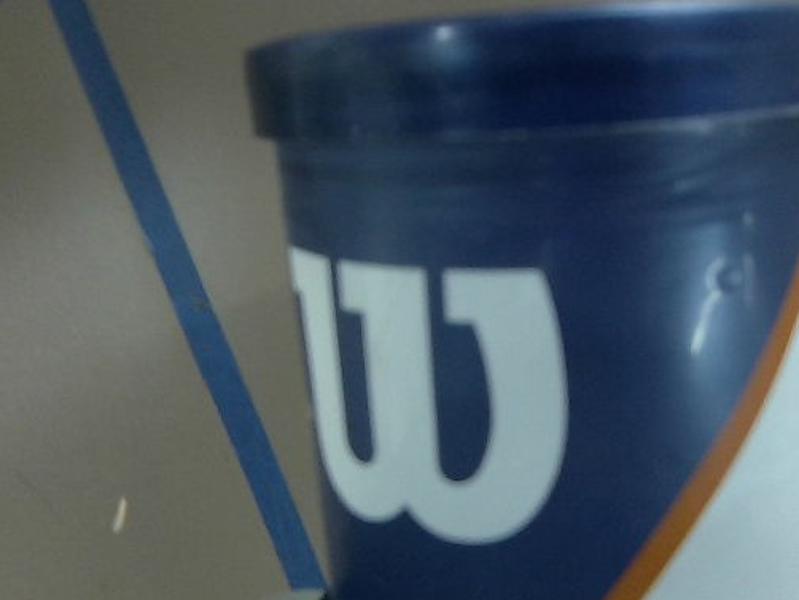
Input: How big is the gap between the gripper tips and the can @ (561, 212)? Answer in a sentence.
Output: The straight-line distance between the gripper tips and the can @ (561, 212) is 106 mm.
